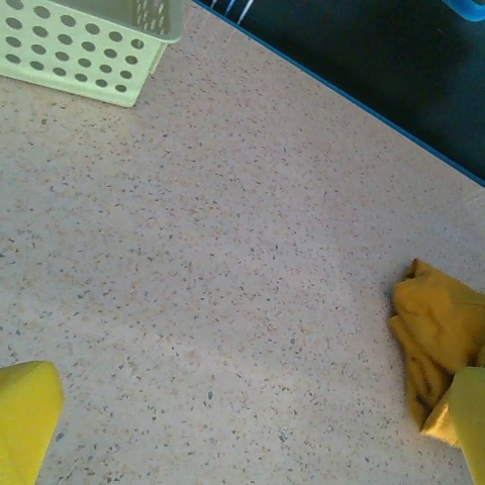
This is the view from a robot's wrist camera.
What's the planar correction from the current tool axis to the basket at (97, 50)?
Answer:
4.4in to the left, 2.7in up
How far must you still advance to be level with the basket at (97, 50)?
Answer:
9.2in
